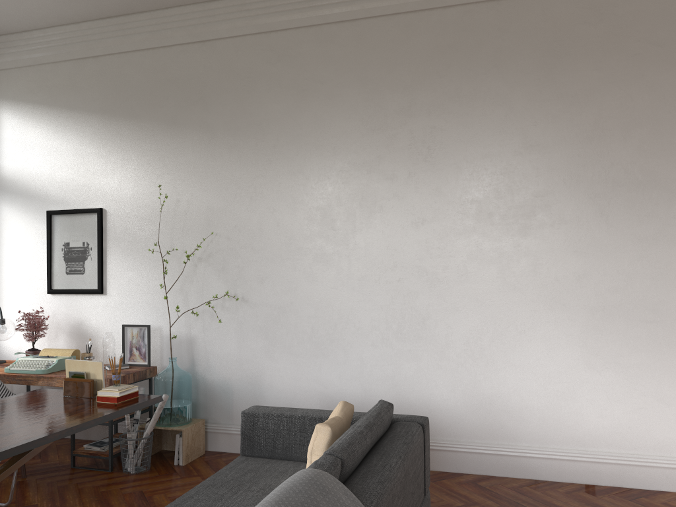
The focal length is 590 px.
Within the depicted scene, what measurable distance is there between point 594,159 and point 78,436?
516 cm

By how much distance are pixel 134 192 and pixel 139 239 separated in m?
0.45

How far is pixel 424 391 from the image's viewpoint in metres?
4.65

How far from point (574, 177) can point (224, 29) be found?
10.5ft

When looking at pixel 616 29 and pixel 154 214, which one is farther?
pixel 154 214

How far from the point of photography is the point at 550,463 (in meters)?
4.36

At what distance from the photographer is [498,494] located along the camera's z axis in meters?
4.09

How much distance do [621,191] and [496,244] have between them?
957 mm

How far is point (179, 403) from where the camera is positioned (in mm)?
4877

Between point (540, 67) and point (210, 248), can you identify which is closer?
point (540, 67)

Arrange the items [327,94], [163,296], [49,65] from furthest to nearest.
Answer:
[49,65], [163,296], [327,94]

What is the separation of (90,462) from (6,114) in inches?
141

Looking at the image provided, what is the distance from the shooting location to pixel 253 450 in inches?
153

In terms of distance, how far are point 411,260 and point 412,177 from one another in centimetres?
66

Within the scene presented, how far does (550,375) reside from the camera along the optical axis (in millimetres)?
4378

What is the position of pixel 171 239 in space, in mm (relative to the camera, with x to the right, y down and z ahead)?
(-1514, -246, 5339)

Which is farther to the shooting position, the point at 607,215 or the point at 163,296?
the point at 163,296

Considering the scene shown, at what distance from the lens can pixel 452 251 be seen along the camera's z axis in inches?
181

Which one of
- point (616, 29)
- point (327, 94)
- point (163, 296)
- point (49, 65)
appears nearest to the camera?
point (616, 29)

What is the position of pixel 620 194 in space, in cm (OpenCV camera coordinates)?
(205, -52, 425)

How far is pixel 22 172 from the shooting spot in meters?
5.84

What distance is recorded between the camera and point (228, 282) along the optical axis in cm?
517

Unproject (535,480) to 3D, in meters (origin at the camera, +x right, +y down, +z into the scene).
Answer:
(1.47, 1.59, 4.35)
